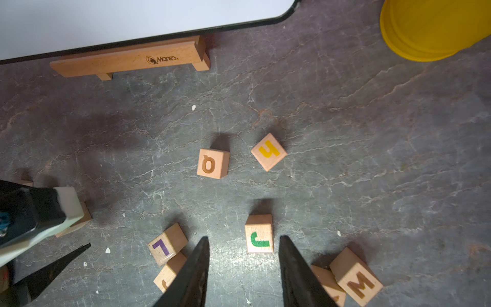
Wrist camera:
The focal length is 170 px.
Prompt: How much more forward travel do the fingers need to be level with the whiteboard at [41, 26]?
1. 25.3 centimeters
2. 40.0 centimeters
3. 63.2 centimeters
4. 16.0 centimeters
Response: 4

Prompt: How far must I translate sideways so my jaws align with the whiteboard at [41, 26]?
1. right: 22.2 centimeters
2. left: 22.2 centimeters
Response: 2

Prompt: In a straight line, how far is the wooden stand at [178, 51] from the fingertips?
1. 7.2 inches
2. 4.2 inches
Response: 1

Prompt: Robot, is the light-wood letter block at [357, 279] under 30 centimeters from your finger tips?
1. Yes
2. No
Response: 1

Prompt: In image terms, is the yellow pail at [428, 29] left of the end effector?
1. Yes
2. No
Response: 2

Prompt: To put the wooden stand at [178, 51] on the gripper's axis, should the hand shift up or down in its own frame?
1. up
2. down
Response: 1

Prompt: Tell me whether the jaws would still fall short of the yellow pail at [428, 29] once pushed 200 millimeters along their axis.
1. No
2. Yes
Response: 1

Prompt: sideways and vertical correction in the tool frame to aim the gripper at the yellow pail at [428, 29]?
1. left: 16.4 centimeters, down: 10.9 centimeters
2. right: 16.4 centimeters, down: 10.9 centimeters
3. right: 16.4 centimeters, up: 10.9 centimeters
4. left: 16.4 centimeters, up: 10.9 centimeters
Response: 3

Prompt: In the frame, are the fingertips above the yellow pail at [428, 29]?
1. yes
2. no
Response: 2

